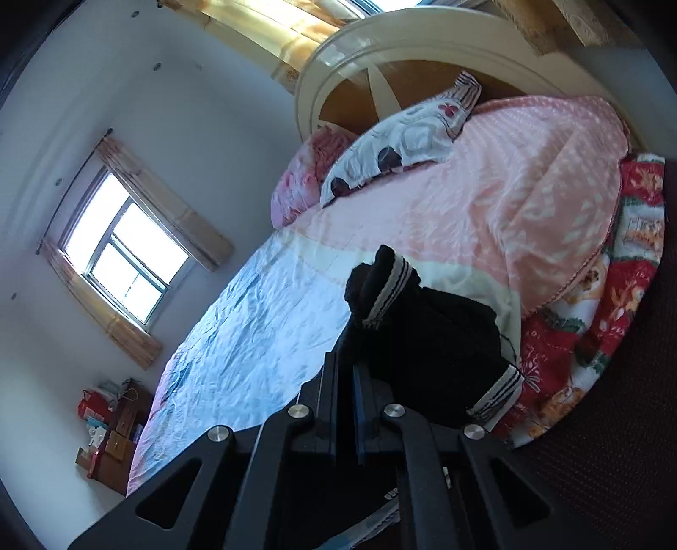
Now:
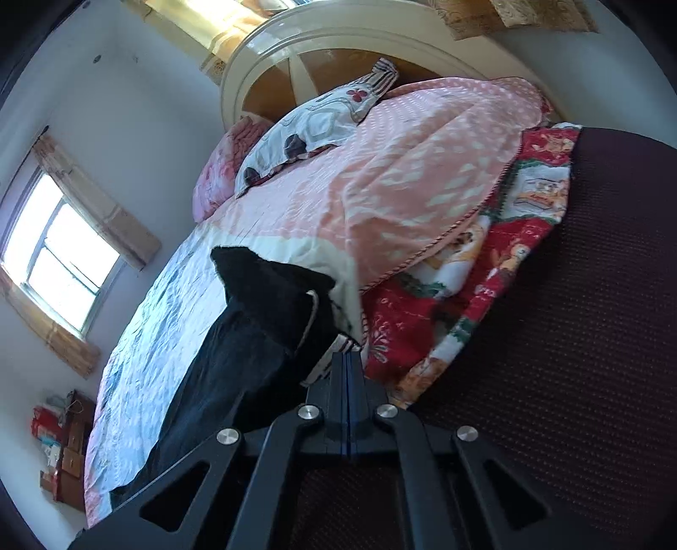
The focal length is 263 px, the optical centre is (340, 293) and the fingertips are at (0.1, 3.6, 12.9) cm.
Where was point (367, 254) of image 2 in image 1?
[524, 289]
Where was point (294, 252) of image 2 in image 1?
[444, 278]
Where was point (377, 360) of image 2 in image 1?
[531, 389]
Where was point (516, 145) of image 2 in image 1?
[617, 180]
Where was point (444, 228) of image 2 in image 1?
[577, 265]
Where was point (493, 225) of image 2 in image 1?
[611, 264]
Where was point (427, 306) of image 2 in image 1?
[571, 341]
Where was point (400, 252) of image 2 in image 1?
[546, 288]
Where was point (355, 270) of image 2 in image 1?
[519, 305]
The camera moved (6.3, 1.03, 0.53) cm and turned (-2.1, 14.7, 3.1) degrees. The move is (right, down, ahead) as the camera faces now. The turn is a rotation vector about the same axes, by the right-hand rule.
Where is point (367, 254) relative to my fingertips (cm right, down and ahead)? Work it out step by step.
In image 1: (524, 289)
Lens distortion: too large to triangulate
Estimated depth ≈ 15.8 cm
Right of the camera = (x - centre x) × depth / focal length = (367 - 340) × 15.8 / 263 = 1.6 cm
Down from the camera = (y - centre y) × depth / focal length = (254 - 293) × 15.8 / 263 = -2.3 cm
Offset = (right, down, depth) - fingertips = (1.6, -2.3, 15.8) - (0.1, 3.6, 12.9) = (1.5, -5.9, 2.9) cm
Would closing now pinch that exact spot? no
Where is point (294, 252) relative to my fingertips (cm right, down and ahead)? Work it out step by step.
In image 1: (444, 278)
Lens distortion: too large to triangulate
Estimated depth ≈ 19.8 cm
Right of the camera = (x - centre x) × depth / focal length = (294 - 340) × 19.8 / 263 = -3.5 cm
Down from the camera = (y - centre y) × depth / focal length = (252 - 293) × 19.8 / 263 = -3.1 cm
Offset = (right, down, depth) - fingertips = (-3.5, -3.1, 19.8) - (0.1, 3.6, 12.9) = (-3.6, -6.7, 6.9) cm
Would closing now pinch that exact spot? no
